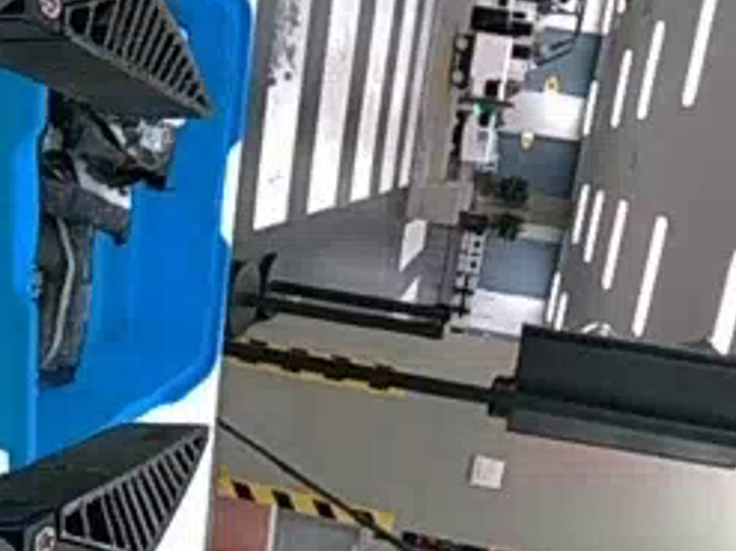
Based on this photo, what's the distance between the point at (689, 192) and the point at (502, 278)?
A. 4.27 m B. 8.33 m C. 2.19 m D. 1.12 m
A. 4.27 m
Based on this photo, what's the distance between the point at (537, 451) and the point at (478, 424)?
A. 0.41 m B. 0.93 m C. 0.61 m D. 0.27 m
D. 0.27 m
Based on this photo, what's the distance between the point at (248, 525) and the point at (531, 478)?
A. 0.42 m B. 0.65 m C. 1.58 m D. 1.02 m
C. 1.58 m
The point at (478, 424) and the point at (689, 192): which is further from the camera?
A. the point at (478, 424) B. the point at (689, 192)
B. the point at (689, 192)
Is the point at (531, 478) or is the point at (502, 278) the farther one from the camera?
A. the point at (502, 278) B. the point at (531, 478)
A. the point at (502, 278)
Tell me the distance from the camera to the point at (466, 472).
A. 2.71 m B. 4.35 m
A. 2.71 m
